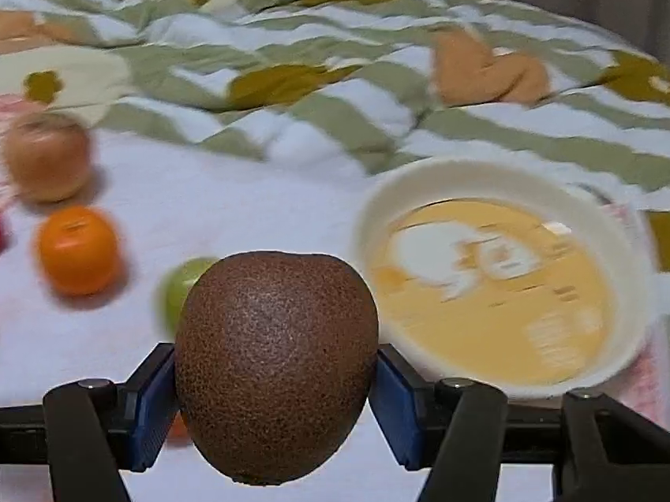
**Question:** Before I do anything, I need to know how wide the kiwi is. Give it in mm.
**Answer:** About 43 mm

**Question:** Tell me the distance from the viewpoint to the bowl. Give it in mm.
**Answer:** About 381 mm

**Question:** what depth is the green apple at
Give it in mm.
**Answer:** About 308 mm

**Question:** Distance of the kiwi located at 278,334 relative to the bowl located at 567,213? Give it in mm.
**Answer:** About 336 mm

